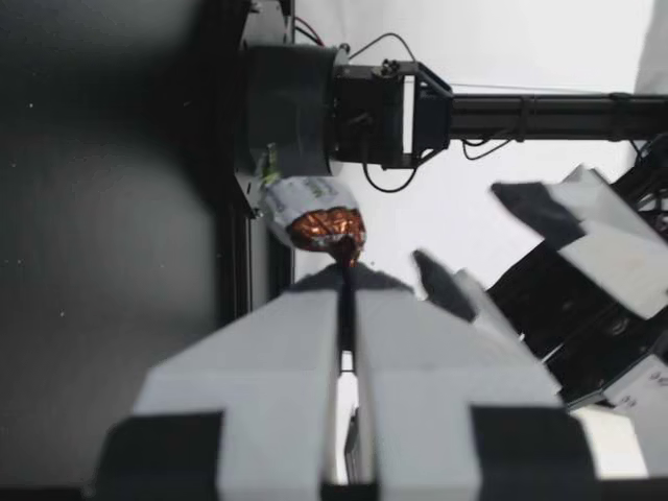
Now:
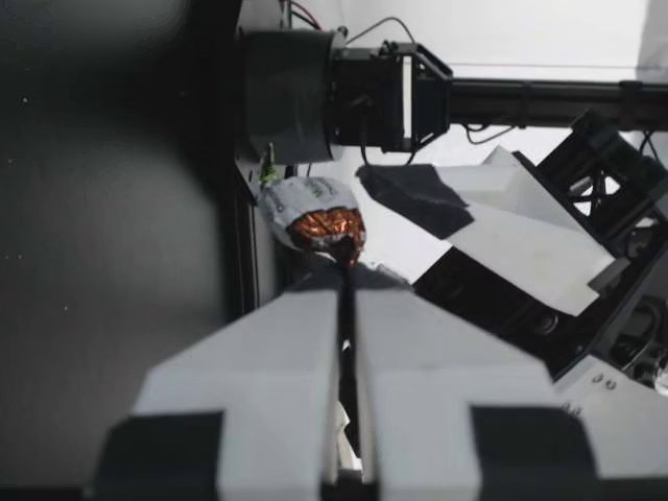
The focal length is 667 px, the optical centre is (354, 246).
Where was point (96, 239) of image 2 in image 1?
[94, 246]
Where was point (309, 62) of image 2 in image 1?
[311, 77]
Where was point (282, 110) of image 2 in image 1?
[283, 123]
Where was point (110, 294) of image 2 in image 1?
[105, 301]
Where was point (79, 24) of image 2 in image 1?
[87, 33]
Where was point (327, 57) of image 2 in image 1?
[329, 74]
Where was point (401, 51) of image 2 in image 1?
[403, 71]
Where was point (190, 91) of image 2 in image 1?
[192, 101]
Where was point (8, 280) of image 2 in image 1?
[7, 284]
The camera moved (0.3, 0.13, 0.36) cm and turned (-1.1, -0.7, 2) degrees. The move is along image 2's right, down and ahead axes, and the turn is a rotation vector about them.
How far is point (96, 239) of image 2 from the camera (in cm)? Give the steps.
Same point in image 1: (94, 246)
Lens distortion: small
Corrected for the turn = (94, 246) rotated by (1.1, 0.7, -2) degrees = (103, 242)
Disparity in x = 103 - 96 = 7 px, too small to triangulate
Depth by eye ≈ 39.6 cm
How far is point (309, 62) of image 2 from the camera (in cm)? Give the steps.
Same point in image 1: (311, 77)
Lens distortion: small
Corrected for the turn = (311, 77) rotated by (1.1, 0.7, -2) degrees = (313, 65)
Disparity in x = 313 - 309 = 4 px, too small to triangulate
Depth by eye ≈ 56.2 cm
